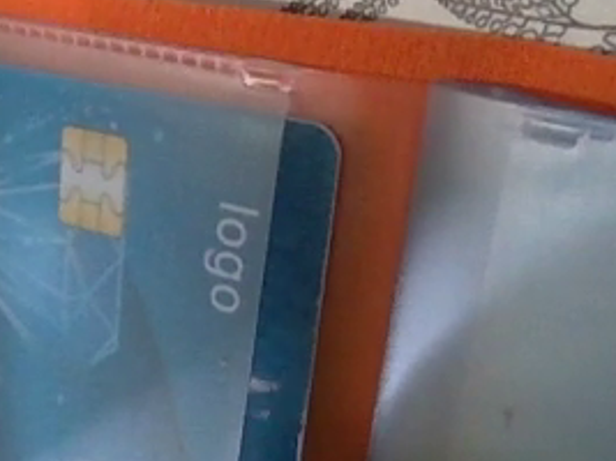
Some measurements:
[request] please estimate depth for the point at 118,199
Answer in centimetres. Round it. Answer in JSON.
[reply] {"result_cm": 9}
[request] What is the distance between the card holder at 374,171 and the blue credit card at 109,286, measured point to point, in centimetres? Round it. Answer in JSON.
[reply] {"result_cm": 3}
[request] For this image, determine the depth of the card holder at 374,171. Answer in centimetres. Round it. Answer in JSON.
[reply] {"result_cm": 8}
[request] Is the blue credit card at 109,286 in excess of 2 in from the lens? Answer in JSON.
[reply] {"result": true}
